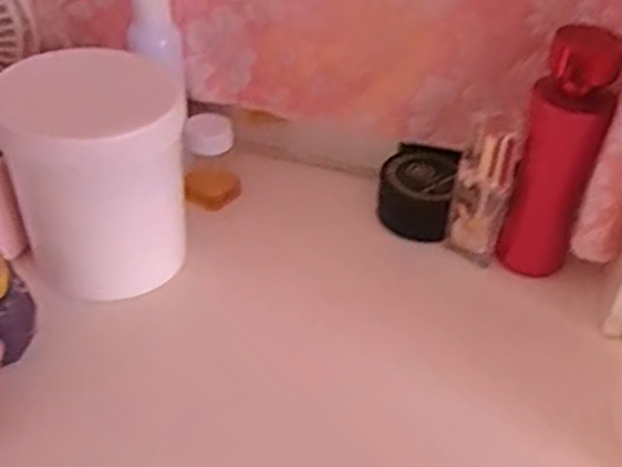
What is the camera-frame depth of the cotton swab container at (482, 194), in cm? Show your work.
Opposite edges: (500, 121), (467, 258)
Actual size parallel to the image plane ≈ 10.7 cm
Size in the image = √((500 - 467)² + (258 - 121)²) = 141 px
Focal length ≈ 780 px
Distance from the camera = focal length × actual size / size in the image = 780 × 10.7 / 141 = 59.2 cm
